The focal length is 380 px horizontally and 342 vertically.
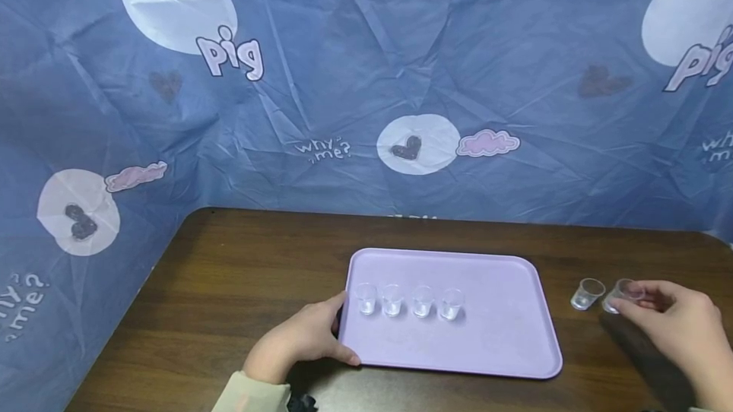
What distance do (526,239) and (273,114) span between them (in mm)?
509

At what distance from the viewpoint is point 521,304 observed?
0.58 meters

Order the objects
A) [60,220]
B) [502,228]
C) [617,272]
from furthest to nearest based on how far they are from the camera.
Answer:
[502,228], [617,272], [60,220]

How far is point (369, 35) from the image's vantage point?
17.71 inches

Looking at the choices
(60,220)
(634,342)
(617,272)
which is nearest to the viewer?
(60,220)

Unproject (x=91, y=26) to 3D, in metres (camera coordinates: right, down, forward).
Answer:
(-0.304, -0.220, 0.424)

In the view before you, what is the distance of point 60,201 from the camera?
1.482 feet

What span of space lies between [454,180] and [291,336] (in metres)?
0.38

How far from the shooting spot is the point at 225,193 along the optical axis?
72.1 cm

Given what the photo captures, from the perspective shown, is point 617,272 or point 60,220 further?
point 617,272

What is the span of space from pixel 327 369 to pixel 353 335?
0.202ft

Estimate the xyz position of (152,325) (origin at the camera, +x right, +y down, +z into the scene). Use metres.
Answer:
(-0.327, 0.203, 0.574)

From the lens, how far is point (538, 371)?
0.50 metres

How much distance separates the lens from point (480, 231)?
0.74 metres

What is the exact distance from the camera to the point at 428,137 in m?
0.58

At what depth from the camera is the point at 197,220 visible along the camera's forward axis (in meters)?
0.74

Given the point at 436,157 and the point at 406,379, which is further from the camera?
the point at 436,157

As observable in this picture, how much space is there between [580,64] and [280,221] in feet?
1.82

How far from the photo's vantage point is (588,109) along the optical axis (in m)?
0.52

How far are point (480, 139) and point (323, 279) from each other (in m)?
0.35

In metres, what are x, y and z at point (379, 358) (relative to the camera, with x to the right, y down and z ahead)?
(0.018, 0.232, 0.517)

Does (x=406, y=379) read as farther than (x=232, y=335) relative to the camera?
No

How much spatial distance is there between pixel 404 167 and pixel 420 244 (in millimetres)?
170
